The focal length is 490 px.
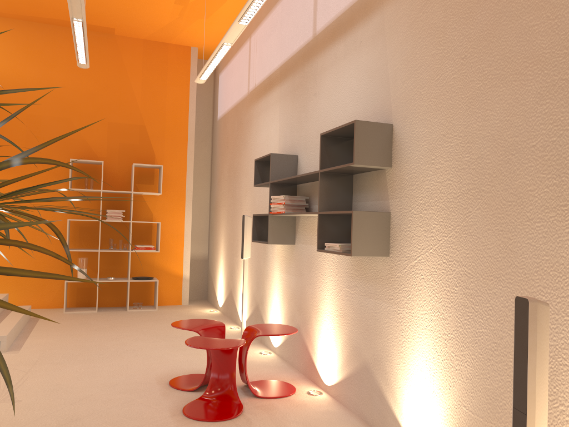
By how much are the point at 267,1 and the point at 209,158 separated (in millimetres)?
3123

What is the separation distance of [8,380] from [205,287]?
716 centimetres

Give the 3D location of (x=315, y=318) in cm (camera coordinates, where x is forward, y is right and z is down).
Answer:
(387, 24, 82)

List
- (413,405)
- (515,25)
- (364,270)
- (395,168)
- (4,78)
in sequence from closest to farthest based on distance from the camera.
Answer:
(515,25) → (413,405) → (395,168) → (364,270) → (4,78)

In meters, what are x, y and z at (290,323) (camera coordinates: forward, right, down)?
(4.37, 0.05, 0.97)

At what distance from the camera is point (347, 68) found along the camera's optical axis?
353 centimetres

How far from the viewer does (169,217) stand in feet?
23.7

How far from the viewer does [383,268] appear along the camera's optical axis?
2971 mm

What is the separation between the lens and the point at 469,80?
91.8 inches

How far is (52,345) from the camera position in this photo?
186 inches

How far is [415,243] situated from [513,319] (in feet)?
2.44

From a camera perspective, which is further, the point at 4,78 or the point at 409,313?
the point at 4,78

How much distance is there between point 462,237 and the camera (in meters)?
2.34

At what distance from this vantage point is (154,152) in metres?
7.16

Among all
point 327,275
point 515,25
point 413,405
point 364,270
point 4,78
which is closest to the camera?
point 515,25

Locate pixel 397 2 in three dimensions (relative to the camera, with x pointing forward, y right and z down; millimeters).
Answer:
(2945, 672, -1260)

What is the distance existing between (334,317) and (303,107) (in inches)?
71.9

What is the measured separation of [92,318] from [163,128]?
2.84m

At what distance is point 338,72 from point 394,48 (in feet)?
2.47

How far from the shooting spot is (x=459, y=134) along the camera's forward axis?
2385mm

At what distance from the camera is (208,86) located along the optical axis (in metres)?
7.96

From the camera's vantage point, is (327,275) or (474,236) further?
(327,275)

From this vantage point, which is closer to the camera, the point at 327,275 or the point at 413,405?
the point at 413,405
